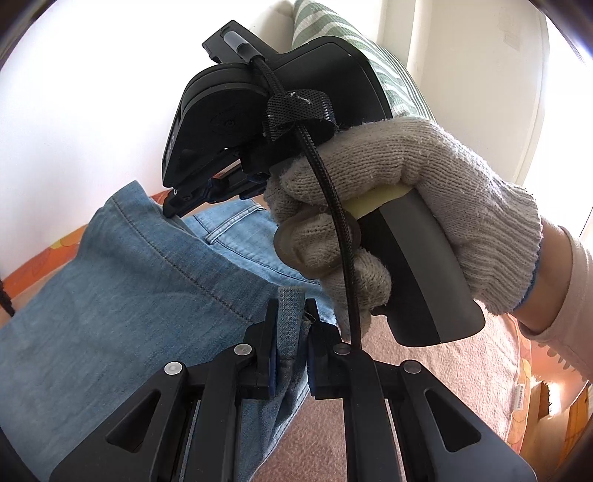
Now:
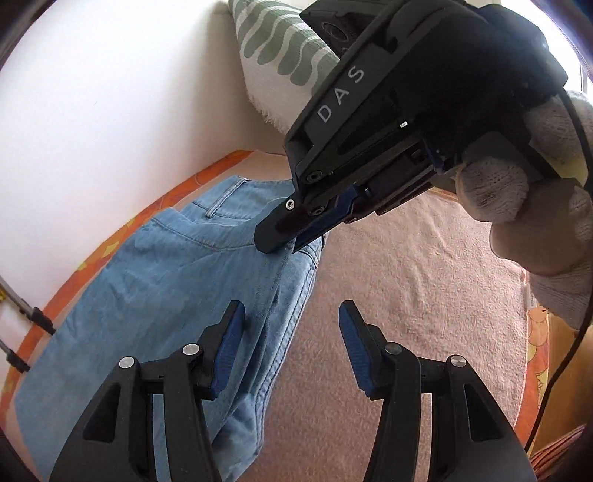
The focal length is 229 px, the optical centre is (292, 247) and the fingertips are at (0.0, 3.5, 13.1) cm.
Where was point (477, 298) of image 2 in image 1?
[473, 398]
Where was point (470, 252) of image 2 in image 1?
[476, 348]
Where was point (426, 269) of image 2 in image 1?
[435, 364]
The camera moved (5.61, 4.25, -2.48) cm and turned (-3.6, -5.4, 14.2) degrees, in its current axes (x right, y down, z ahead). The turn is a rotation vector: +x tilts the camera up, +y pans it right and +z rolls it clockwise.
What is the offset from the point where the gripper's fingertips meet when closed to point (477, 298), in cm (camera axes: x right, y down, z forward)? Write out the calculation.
Match in image 1: (473, 398)
Lens distortion: too large to triangulate
Estimated depth ≈ 14.6 cm
Right of the camera ≈ 16.1 cm
Down from the camera ≈ 4.4 cm
From the fingertips = (right, down, depth) - fingertips = (16.1, 4.4, 14.6) - (0.0, 3.5, 13.1) = (16.1, 0.9, 1.5) cm
Between the fingers? no
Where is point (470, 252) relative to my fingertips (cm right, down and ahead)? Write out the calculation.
Match in image 1: (476, 348)
Lens distortion: too large to triangulate
Estimated depth ≈ 18.1 cm
Right of the camera ≈ 18.3 cm
Down from the camera ≈ 0.5 cm
From the fingertips = (right, down, depth) - fingertips = (18.3, 0.5, 18.1) - (0.0, 3.5, 13.1) = (18.3, -3.0, 5.0) cm
Between the fingers? no
